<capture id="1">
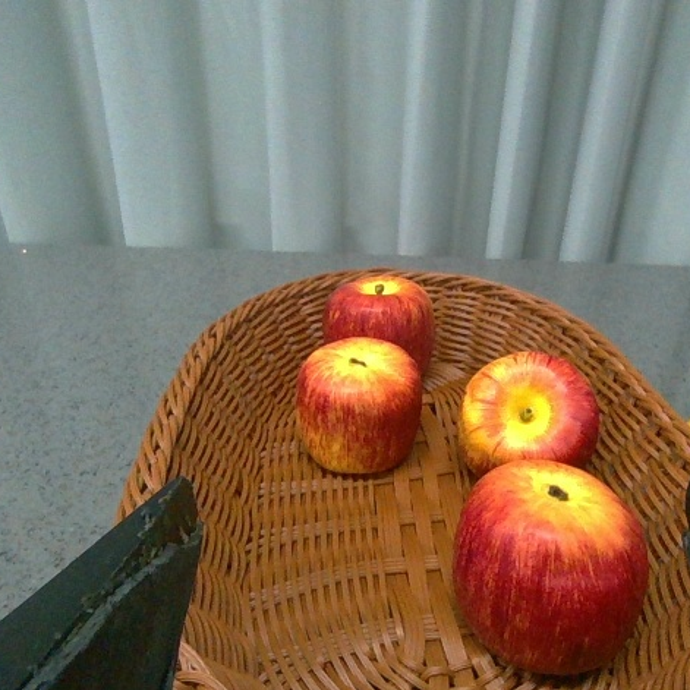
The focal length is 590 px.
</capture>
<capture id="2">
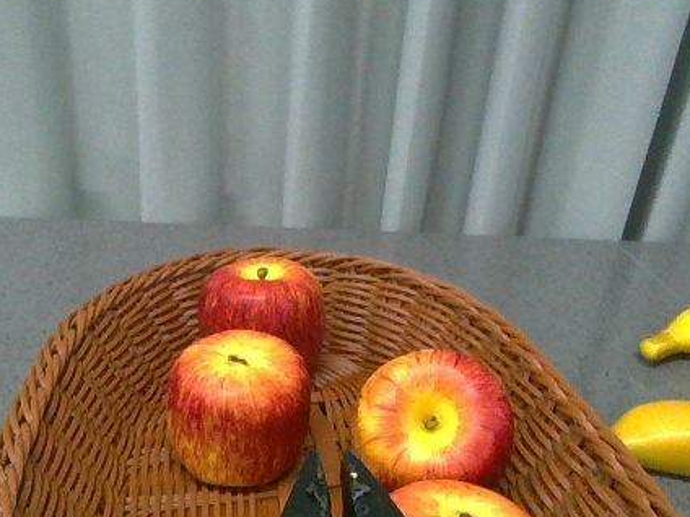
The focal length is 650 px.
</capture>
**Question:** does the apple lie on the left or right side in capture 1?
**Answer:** Right

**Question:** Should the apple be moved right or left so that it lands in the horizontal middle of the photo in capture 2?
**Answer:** Right

